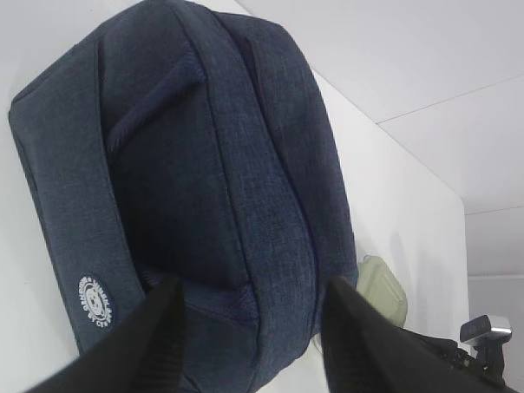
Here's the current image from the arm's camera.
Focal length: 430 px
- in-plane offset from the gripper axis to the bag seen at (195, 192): left 2.7 centimetres; up 0.0 centimetres
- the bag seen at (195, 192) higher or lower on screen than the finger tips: higher
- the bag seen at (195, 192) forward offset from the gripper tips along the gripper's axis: 9.0 centimetres
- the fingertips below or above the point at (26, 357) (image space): above
